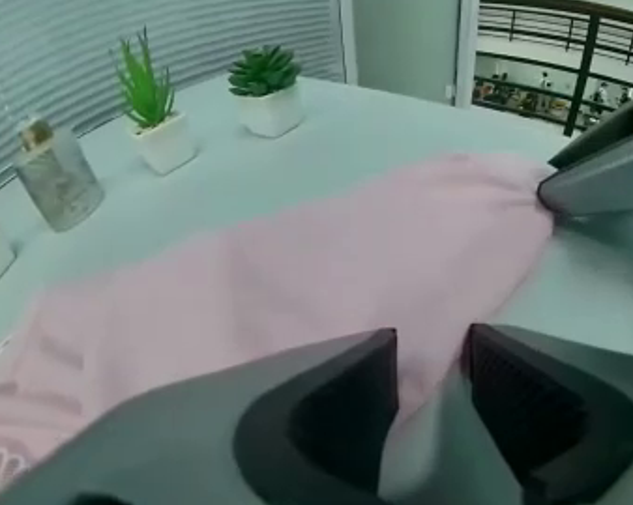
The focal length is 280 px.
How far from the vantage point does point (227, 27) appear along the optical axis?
0.608m

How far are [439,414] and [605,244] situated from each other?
5.29 inches

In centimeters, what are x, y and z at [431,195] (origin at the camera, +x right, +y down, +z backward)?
(7.4, -3.7, -17.1)

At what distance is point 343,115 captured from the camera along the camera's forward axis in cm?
29.7

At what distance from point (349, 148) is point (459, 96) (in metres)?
1.713

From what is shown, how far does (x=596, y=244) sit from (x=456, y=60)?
1.772m

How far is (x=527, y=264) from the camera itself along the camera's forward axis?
11.8cm

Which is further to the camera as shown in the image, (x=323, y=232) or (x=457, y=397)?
(x=323, y=232)

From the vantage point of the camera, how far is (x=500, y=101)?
1648mm

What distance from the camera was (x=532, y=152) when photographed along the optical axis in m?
0.179

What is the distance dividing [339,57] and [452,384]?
1.021 meters

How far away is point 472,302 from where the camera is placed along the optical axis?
116mm

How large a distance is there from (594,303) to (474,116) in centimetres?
23.4

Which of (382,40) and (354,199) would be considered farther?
(382,40)

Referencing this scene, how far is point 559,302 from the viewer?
0.328 feet

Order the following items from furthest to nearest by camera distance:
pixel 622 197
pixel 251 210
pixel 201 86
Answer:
pixel 201 86
pixel 251 210
pixel 622 197

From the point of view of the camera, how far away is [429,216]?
0.525 feet

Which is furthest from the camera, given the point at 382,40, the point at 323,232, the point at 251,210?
the point at 382,40

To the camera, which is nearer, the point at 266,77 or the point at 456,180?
the point at 456,180

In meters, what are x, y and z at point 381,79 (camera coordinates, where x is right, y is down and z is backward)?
(0.266, -0.839, -1.193)

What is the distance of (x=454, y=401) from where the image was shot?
0.095 meters

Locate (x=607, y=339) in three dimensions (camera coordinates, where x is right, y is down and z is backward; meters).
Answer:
(0.119, 0.047, -0.080)

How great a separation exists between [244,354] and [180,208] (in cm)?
14.5
